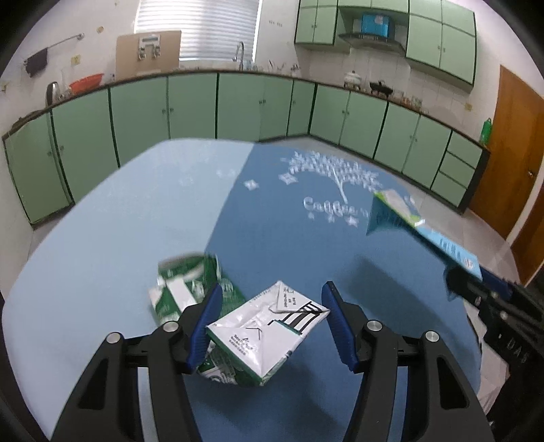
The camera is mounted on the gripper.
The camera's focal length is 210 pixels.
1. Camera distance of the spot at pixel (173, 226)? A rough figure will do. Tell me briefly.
Close to 0.2 m.
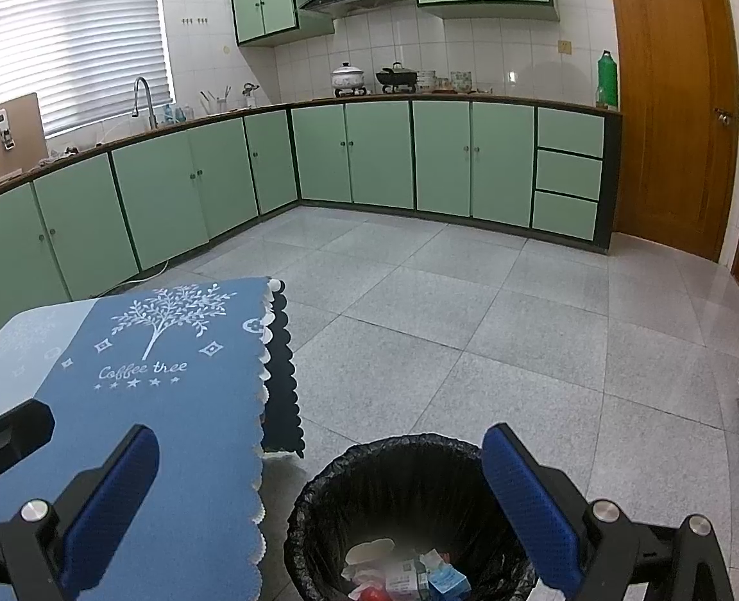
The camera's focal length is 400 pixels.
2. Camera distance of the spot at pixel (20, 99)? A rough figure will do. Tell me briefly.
Close to 1.1 m.
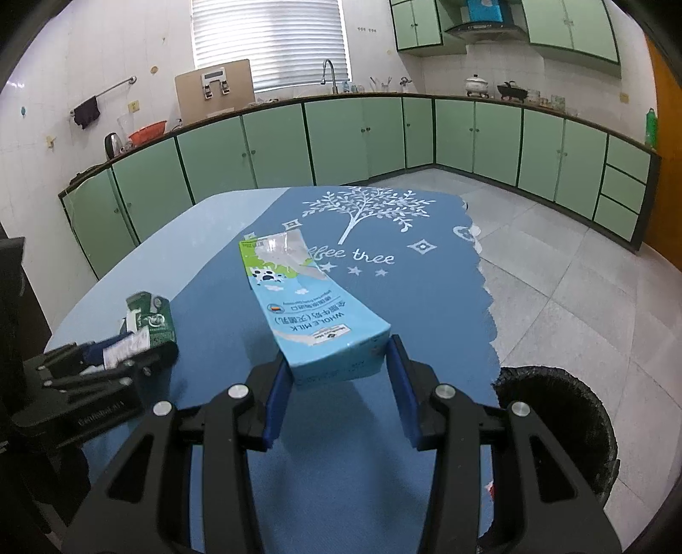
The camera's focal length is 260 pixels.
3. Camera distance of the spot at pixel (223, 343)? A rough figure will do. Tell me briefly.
Close to 0.2 m.
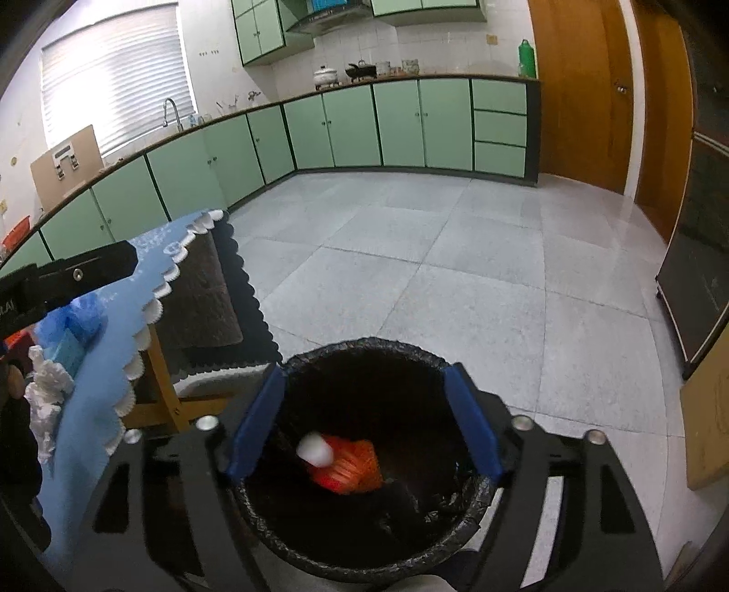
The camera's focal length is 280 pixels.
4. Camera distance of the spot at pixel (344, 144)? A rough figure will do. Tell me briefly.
Close to 2.0 m.
